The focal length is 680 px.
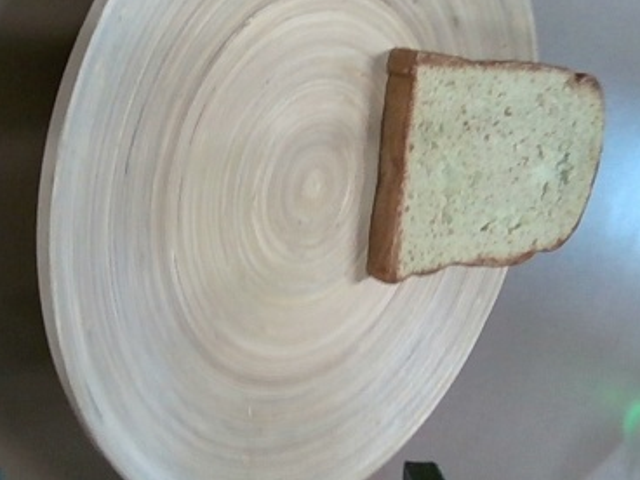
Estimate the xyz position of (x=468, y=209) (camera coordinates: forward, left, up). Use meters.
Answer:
(0.360, -0.076, 0.016)

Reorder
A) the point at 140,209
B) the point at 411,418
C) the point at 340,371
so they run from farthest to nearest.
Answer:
the point at 411,418, the point at 340,371, the point at 140,209

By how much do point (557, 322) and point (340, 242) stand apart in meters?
0.349

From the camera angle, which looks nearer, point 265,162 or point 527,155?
point 265,162

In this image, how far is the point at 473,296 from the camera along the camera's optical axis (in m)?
0.406

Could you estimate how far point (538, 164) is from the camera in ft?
1.233

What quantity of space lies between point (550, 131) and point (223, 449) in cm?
23.7

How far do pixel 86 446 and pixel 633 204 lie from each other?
597 mm

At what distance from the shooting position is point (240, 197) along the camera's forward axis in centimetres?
28.1

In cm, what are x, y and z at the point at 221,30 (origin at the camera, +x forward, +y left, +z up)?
(24.2, 3.6, 7.7)

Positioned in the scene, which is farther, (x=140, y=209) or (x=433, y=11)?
(x=433, y=11)

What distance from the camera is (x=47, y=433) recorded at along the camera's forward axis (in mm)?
249

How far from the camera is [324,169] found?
318mm

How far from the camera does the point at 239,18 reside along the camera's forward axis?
0.812 ft

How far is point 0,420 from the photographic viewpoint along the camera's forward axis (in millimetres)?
231

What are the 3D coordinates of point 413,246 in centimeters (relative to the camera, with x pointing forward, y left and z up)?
(34.8, -4.6, -0.3)

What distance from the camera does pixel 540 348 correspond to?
0.602 metres

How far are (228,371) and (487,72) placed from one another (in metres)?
0.193

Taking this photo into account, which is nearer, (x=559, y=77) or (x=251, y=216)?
(x=251, y=216)

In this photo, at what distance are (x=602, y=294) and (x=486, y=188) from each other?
0.386m

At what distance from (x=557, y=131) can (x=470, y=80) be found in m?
0.069

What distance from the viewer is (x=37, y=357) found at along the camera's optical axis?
0.238 m

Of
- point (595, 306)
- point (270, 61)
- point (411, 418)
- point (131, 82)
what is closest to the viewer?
point (131, 82)
